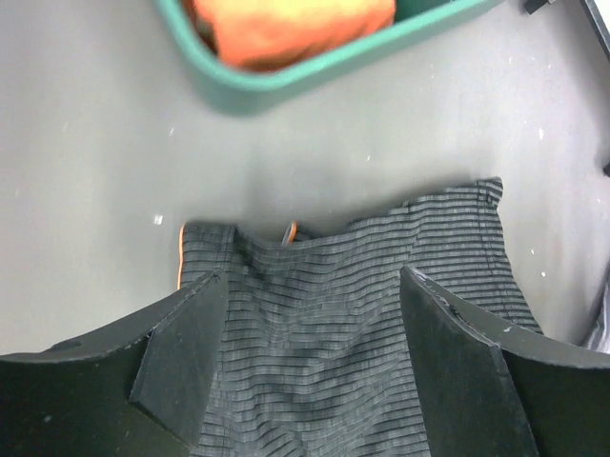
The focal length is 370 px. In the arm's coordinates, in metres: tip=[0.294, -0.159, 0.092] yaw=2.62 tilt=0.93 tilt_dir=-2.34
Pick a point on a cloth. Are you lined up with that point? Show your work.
Cloth: at (315, 380)
Spot straight below the gripper: (277, 264)
Offset right in the picture ≈ 0.020 m
Offset up in the picture ≈ -0.066 m
Picture right, in the arm's axes = (cos(yaw), sin(yaw)) = (cos(2.62), sin(2.62)) = (-0.867, 0.498)
Picture up, in the arm's axes = (-sin(yaw), cos(yaw)) = (-0.498, -0.867)
Move = offset right · picture right + offset up · picture up = 0.020 · (-0.867, 0.498) + (-0.066) · (-0.498, -0.867) = (0.016, 0.067) m
New position = tip + move = (0.294, -0.159) + (0.016, 0.067) = (0.310, -0.092) m
Distance to move = √(0.016² + 0.067²) = 0.069 m
Lined up (within 0.02 m)? 0.069 ≥ 0.02, so no
